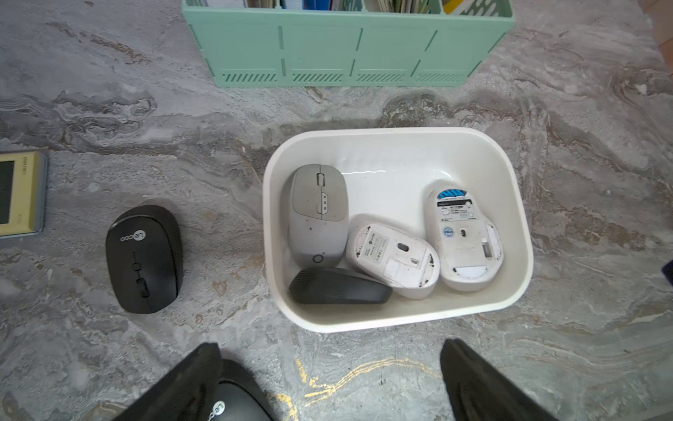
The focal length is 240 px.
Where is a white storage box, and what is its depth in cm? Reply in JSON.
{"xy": [393, 164], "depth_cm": 27.8}
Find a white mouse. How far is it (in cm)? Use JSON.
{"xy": [319, 195], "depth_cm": 23.4}
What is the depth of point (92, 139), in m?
0.26
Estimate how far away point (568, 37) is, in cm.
36.6
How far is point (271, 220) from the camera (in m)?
0.20
